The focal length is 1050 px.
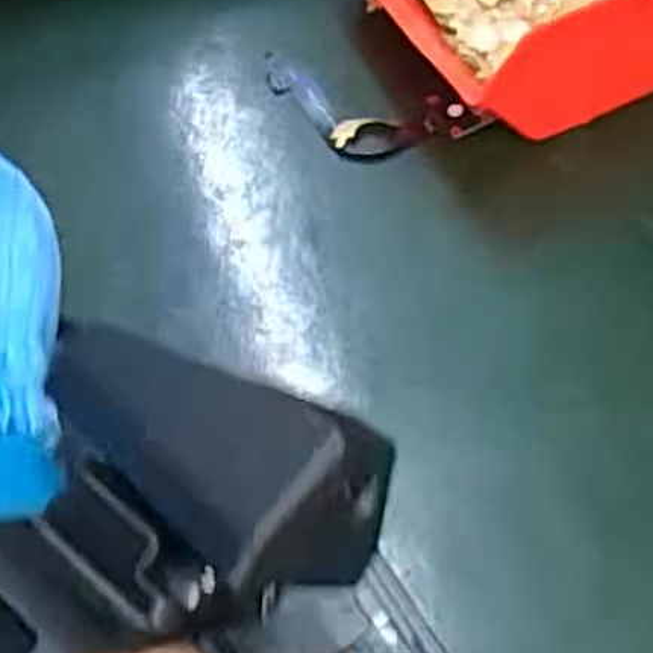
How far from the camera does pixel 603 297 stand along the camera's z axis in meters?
0.322

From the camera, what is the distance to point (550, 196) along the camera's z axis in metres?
0.340

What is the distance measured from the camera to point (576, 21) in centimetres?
29.5

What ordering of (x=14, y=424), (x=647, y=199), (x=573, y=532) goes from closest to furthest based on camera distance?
(x=14, y=424) → (x=573, y=532) → (x=647, y=199)

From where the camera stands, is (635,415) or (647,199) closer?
(635,415)

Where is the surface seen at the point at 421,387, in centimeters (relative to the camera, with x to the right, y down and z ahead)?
(2.8, 1.7, 31.0)

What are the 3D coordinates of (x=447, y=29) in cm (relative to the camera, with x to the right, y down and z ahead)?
(4.4, -10.7, 36.5)

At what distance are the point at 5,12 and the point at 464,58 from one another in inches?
6.48

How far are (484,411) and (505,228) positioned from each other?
65 mm

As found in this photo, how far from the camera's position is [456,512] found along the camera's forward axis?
29.1 cm

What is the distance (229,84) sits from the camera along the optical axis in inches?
14.81

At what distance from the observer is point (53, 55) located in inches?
14.85

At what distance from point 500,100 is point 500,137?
0.031 meters

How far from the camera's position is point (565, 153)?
13.72 inches

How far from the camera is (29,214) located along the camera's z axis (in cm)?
24.0

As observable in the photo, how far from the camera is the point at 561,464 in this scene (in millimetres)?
299

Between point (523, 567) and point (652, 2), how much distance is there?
0.552ft

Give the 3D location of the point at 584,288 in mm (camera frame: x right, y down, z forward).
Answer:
(81, -12, 324)

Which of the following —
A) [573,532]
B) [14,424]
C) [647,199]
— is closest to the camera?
[14,424]

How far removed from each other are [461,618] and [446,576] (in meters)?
0.011

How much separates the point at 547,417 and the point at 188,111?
0.164m
